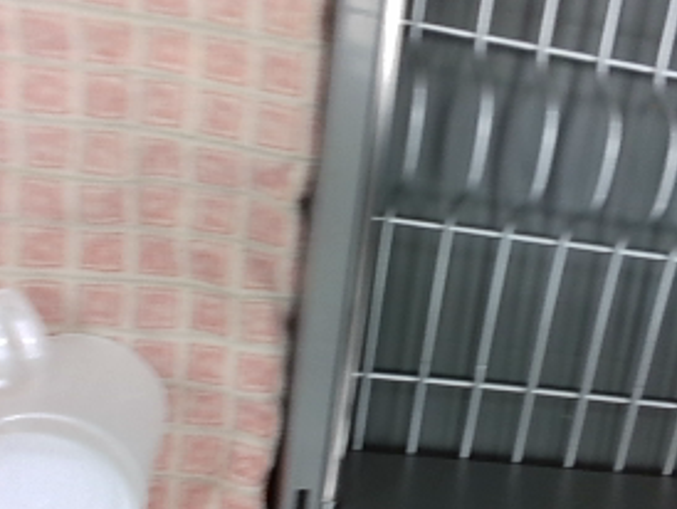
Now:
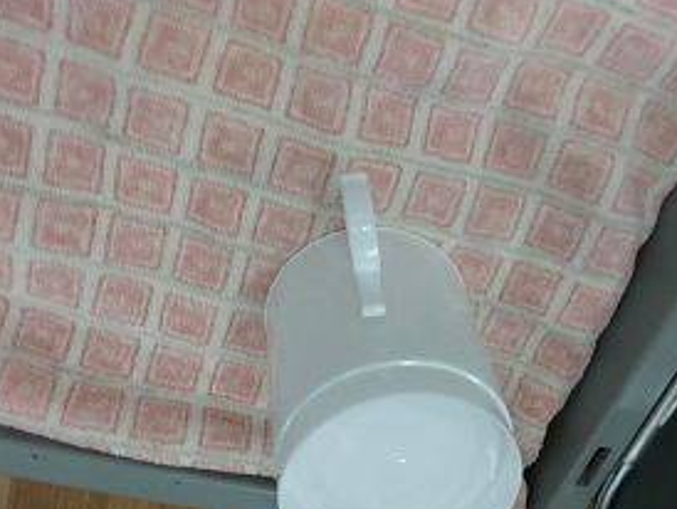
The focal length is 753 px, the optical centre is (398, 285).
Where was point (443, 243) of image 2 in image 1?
[122, 339]
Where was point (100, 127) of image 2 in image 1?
out of view
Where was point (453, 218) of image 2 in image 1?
[121, 317]
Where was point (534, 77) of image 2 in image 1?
[154, 199]
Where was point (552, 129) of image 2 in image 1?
[179, 234]
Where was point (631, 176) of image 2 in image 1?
[253, 258]
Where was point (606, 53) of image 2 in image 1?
[198, 171]
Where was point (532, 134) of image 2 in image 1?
[166, 241]
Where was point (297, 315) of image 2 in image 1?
out of view
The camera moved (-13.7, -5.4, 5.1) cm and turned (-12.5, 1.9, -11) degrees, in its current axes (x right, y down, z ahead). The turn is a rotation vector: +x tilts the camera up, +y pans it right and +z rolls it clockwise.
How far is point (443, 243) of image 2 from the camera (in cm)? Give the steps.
Match in image 1: (122, 339)
Lens distortion: small
Without the rotation = (122, 339) rotated by (12.5, -1.9, 11) degrees = (99, 116)
Shift in x = 99 - 443 = -344 px
Pixels from centre = 99 - 398 = -299 px
Depth = (focal length * move right - pixels from centre * move ahead) / shift = (753 * (-13.7) - (-299) * 5.1) / (-344) = (-10316.1 - (-1524.9)) / (-344) = -8791.2 / (-344) = 25.6 cm
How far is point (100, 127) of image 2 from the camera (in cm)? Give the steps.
Match in image 1: out of view, so can't triangulate
Estimated depth ~ 23.1 cm
